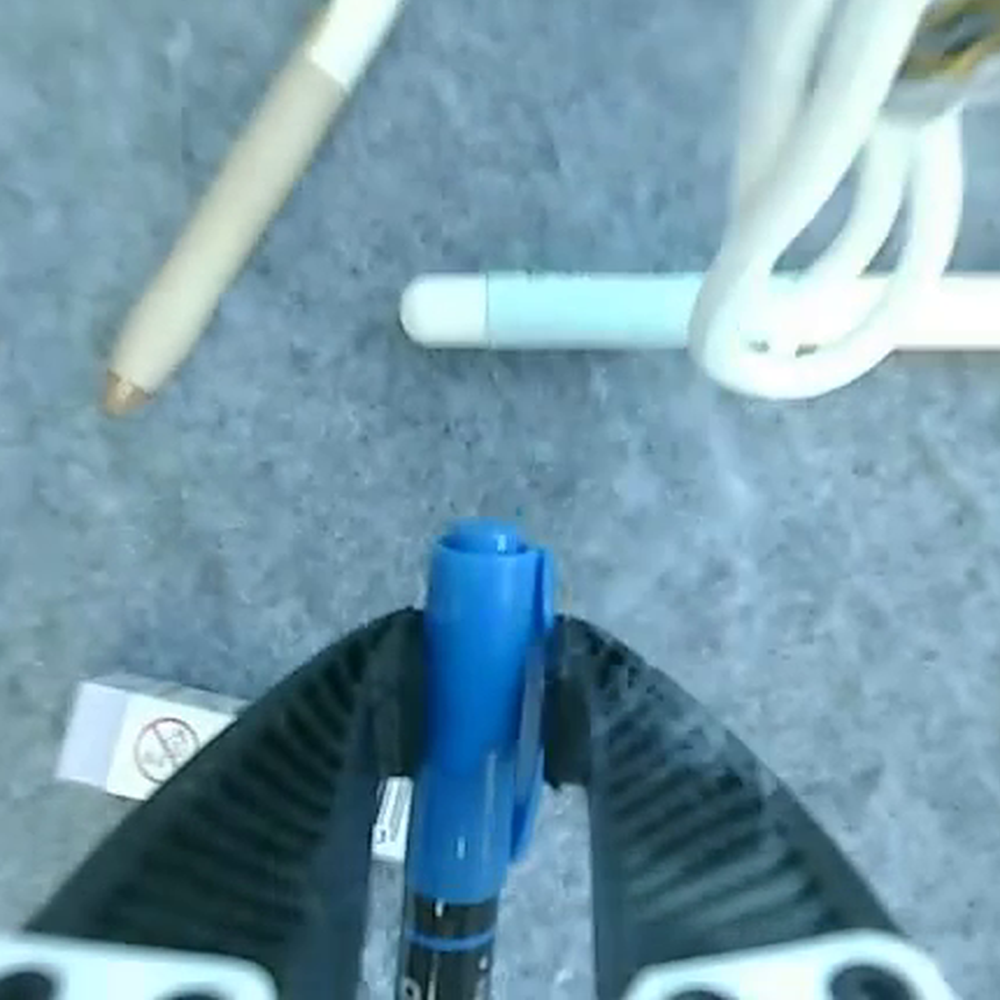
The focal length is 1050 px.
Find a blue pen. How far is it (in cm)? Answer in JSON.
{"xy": [487, 610], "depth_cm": 11.8}
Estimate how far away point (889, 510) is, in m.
0.183
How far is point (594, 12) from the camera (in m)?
0.191
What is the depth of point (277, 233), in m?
0.187
